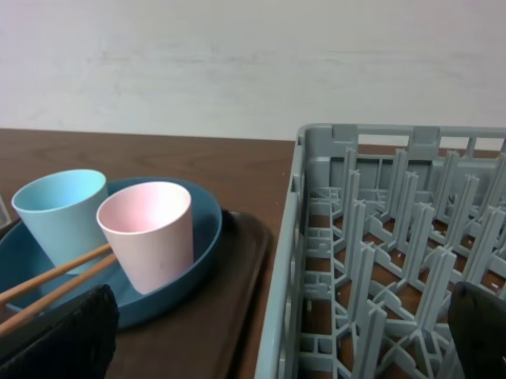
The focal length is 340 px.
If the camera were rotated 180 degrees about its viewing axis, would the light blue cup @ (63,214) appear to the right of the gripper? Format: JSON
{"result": "yes"}
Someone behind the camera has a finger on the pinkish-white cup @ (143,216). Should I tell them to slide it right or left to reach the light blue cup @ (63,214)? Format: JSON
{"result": "left"}
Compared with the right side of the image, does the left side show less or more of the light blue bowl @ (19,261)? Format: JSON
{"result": "more"}
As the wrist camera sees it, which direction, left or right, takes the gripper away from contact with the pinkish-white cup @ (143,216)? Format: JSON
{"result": "right"}
